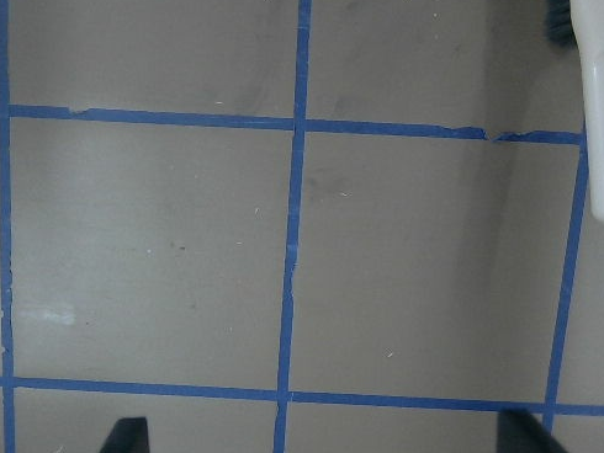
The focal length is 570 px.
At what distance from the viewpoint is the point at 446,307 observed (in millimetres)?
501

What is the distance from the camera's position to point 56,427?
50.8 centimetres

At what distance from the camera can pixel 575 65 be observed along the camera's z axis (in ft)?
1.540

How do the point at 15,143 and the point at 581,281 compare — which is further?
the point at 581,281

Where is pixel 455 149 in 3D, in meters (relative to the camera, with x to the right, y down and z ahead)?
(0.126, -0.064, 0.478)

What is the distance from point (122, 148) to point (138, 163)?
0.018m

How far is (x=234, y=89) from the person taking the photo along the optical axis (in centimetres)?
46.2

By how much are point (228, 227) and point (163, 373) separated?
145mm

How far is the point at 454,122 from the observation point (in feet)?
1.554

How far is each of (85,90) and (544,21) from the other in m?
0.372

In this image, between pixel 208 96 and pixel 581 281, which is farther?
pixel 581 281

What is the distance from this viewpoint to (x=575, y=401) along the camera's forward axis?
52.1cm

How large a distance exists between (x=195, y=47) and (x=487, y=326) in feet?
1.121

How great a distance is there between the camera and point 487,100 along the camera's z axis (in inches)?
18.57

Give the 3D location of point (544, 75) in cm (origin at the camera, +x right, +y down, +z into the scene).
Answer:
(19.5, -12.2, 47.0)

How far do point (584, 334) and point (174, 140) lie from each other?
1.280 feet

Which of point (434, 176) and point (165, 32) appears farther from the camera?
point (434, 176)

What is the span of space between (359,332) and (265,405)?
0.107 metres

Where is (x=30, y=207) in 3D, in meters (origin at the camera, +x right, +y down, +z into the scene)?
(-0.229, -0.016, 0.472)

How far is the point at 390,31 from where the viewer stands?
459 millimetres

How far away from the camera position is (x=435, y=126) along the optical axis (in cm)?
47.4
